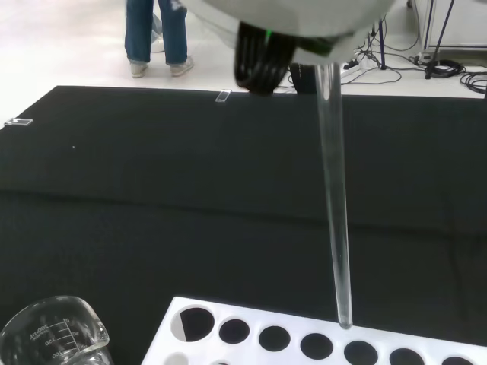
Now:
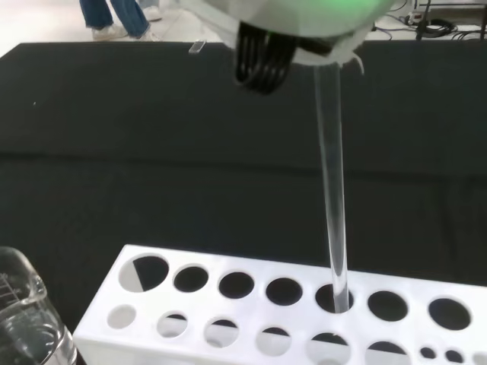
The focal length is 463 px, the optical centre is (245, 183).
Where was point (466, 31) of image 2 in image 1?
[474, 72]
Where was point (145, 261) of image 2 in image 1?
[189, 313]
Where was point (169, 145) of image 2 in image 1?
[199, 193]
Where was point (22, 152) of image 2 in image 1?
[64, 195]
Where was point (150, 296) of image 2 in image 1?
[199, 346]
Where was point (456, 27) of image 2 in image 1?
[465, 68]
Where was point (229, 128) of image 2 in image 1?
[254, 178]
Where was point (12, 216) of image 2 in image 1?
[58, 257]
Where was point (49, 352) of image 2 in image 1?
out of view
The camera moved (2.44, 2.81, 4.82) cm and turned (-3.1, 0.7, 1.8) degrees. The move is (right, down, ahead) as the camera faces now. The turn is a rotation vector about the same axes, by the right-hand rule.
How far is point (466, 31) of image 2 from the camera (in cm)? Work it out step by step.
Same point in image 1: (474, 72)
Lens distortion: small
Corrected for the turn = (474, 72) rotated by (3.1, -0.7, -1.8) degrees = (466, 39)
Disparity in y = 39 - 31 = 8 px, too small to triangulate
Depth ≈ 251.9 cm
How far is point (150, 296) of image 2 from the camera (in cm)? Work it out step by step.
Same point in image 1: (199, 346)
Lens distortion: small
Corrected for the turn = (199, 346) rotated by (3.1, -0.7, -1.8) degrees = (199, 320)
Disparity in x = 199 - 150 = 49 px
Pixels from centre = 199 - 245 = -46 px
Depth = (focal length × move right - pixels from centre × move ahead) / disparity = (463 × 2.44 - (-46) × 4.82) / 49 = (1129.72 - (-221.72)) / 49 = 1351.44 / 49 = 27.6 cm
